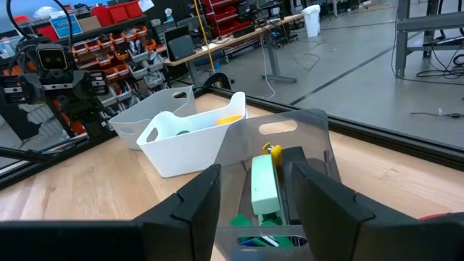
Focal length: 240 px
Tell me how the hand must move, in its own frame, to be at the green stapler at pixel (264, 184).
The gripper should go 2.3 centimeters to the right, 8.5 centimeters down and 11.8 centimeters forward.
